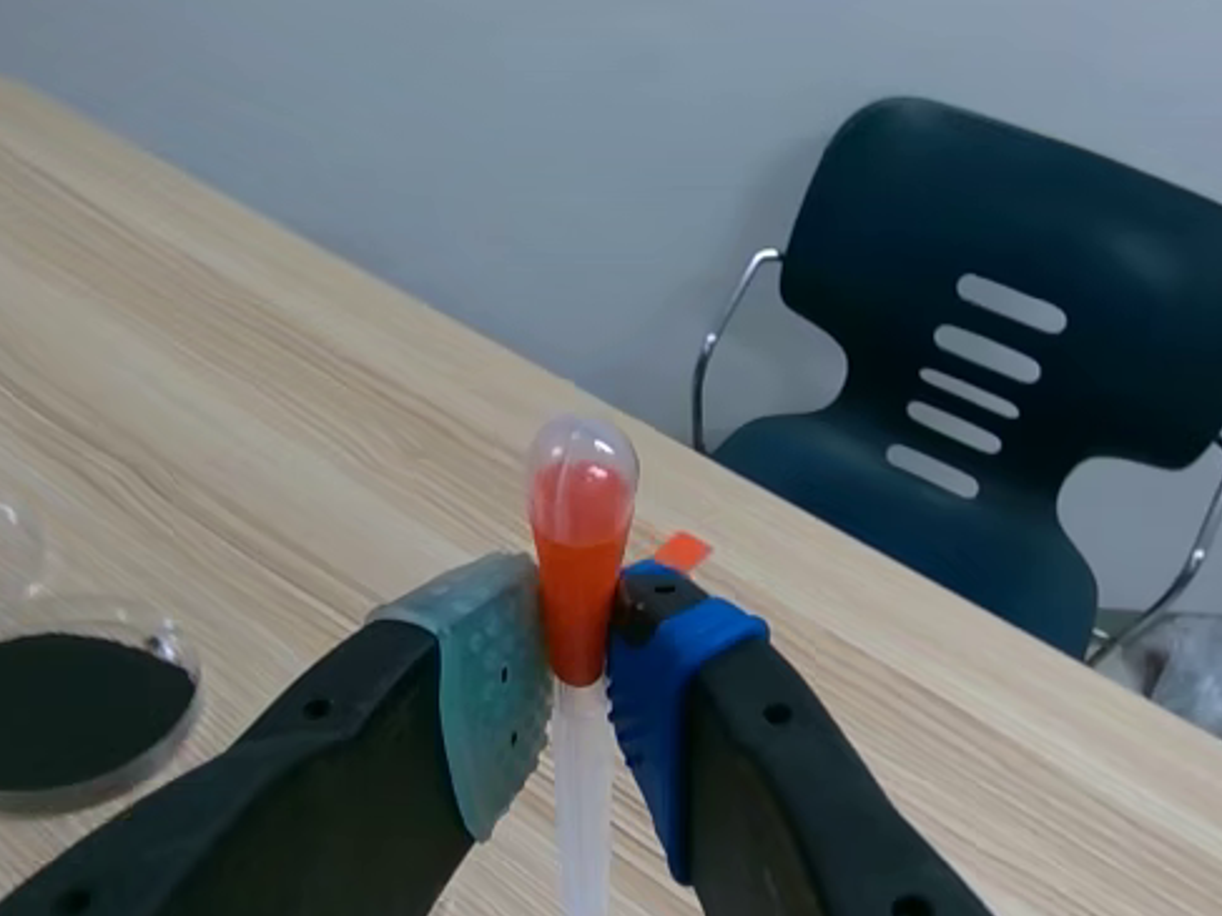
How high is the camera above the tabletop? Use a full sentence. The camera is 300 mm above the tabletop.
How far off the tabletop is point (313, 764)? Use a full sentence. Relative to the tabletop, the height of point (313, 764) is 236 mm.
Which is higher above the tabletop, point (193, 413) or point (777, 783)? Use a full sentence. The one that's higher is point (777, 783).
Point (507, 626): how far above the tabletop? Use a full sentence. Point (507, 626) is 223 mm above the tabletop.
